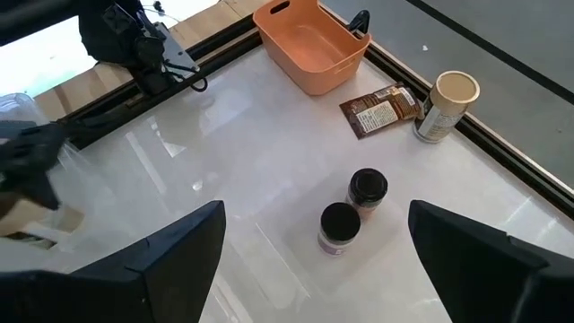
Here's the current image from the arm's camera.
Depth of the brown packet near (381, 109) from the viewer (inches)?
Around 20.1 inches

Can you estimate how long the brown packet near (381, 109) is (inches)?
Around 4.9 inches

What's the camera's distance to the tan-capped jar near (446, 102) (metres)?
Around 0.401 metres

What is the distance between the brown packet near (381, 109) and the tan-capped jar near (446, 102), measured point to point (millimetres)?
Around 124 millimetres

